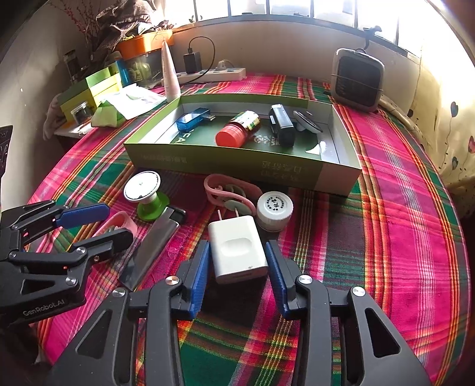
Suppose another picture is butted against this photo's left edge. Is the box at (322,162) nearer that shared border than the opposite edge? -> no
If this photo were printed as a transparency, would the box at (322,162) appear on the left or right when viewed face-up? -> right
